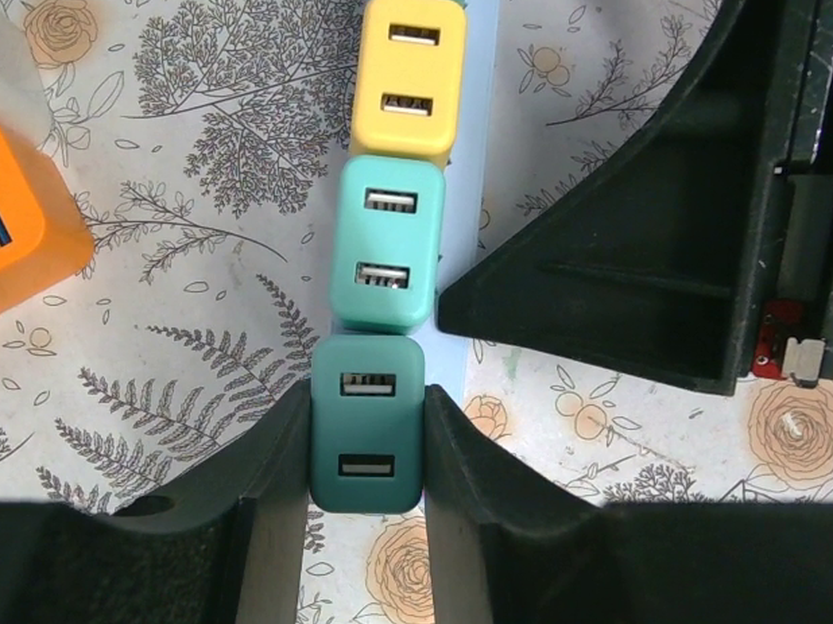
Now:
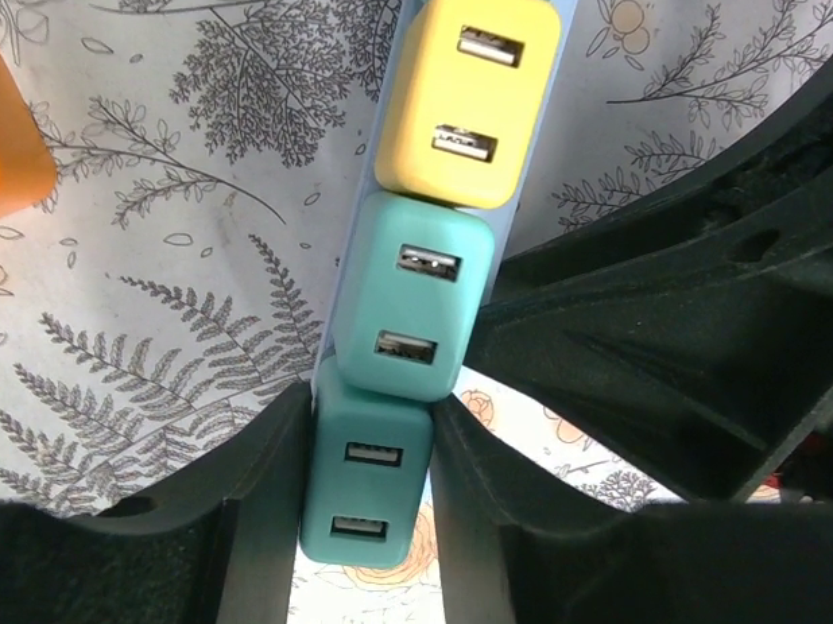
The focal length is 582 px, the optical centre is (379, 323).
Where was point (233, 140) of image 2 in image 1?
[237, 199]
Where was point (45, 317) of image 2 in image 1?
[83, 371]
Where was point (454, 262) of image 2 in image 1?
[412, 198]
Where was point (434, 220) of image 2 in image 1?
[392, 167]
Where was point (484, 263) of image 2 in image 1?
[437, 195]
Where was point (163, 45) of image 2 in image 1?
[177, 136]
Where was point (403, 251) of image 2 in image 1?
[368, 194]
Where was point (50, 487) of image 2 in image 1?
hidden
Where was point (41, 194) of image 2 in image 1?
[81, 264]
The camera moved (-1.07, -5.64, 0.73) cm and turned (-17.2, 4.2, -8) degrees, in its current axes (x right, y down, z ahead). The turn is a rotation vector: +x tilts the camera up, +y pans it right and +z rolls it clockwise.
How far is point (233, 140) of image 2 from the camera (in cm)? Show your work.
In image 1: (237, 199)
Lens distortion: small
Without the rotation = (237, 199) rotated by (17.2, -4.2, 8) degrees = (204, -33)
Shift in y = -33 - 140 = -173 px
Pixels from centre = -33 - 323 = -356 px
Depth = (focal length * move down - pixels from centre * move ahead) / shift = (582 * (-5.64) - (-356) * 0.73) / (-173) = (-3282.48 - (-259.88)) / (-173) = -3022.6 / (-173) = 17.5 cm
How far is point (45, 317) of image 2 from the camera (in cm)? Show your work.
In image 1: (83, 371)
Lens distortion: small
Without the rotation = (83, 371) rotated by (17.2, -4.2, 8) degrees = (25, 144)
Shift in y = 144 - 317 = -173 px
Pixels from centre = 144 - 323 = -179 px
Depth = (focal length * move down - pixels from centre * move ahead) / shift = (582 * (-5.64) - (-179) * 0.73) / (-173) = (-3282.48 - (-130.67)) / (-173) = -3151.81 / (-173) = 18.2 cm
